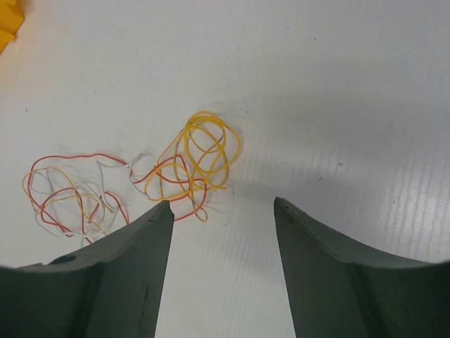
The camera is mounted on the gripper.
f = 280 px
[INFO] tool tip to the yellow bin @ (11,15) along axis: 0.297 m
[INFO] side shift to align with the yellow bin @ (11,15): left by 0.274 m
